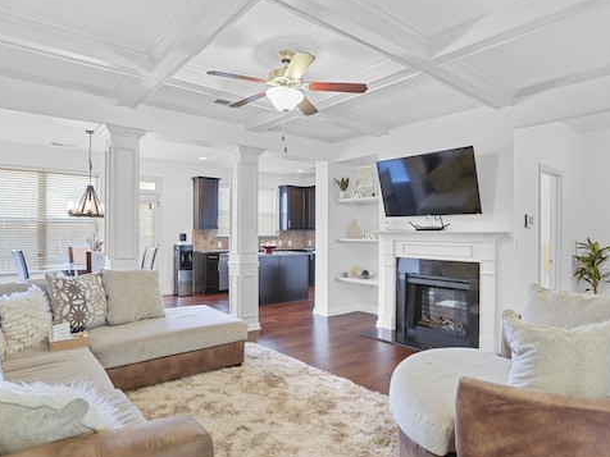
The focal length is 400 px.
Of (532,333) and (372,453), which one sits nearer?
(532,333)

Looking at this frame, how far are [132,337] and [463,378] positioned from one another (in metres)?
2.43

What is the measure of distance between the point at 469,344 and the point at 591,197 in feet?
9.26

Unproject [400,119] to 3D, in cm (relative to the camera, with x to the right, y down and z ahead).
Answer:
(112, -128, 475)

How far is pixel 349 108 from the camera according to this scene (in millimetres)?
4277

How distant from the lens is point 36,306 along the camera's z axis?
113 inches

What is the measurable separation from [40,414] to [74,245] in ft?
21.6

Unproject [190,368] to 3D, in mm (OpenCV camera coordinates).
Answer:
(-941, 1146, 3232)

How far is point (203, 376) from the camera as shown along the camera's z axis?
3.24m

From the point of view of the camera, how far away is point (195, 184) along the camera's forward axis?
7.91 metres

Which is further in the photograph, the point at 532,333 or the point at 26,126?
the point at 26,126

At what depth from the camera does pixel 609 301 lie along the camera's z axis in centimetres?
215

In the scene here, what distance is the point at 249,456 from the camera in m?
2.11

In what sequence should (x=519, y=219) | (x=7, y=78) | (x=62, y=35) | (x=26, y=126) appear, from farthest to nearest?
(x=26, y=126) → (x=519, y=219) → (x=7, y=78) → (x=62, y=35)

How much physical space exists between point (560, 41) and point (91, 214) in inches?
229

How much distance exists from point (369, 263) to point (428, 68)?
3.66 metres

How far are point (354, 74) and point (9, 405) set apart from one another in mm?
3183

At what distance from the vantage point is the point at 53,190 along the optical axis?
21.7 ft

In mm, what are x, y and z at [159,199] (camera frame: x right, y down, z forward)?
(-2792, -561, 7615)

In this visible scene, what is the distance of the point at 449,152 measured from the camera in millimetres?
4309

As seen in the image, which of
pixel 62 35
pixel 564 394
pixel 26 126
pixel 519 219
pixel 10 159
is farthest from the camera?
pixel 10 159

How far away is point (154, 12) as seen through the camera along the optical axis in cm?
249
